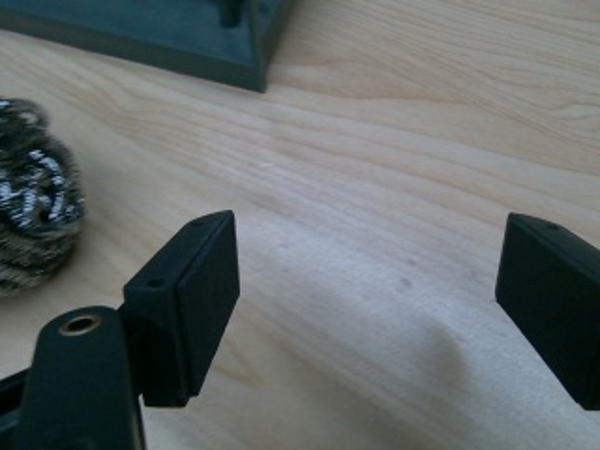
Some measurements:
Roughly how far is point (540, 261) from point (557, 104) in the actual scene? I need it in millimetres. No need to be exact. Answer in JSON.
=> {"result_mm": 122}
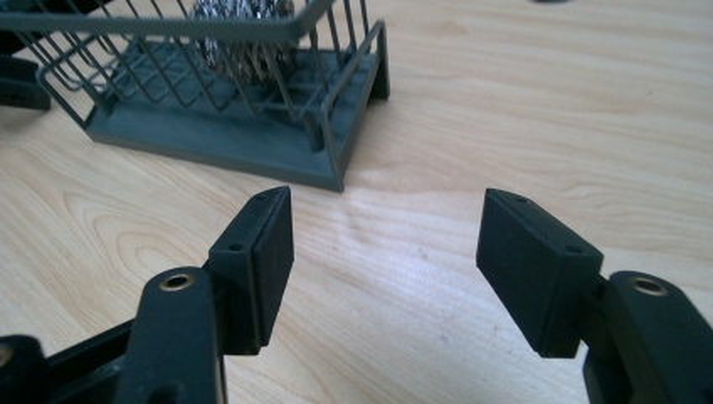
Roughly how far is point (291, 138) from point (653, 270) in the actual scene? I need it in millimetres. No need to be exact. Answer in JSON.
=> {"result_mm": 198}
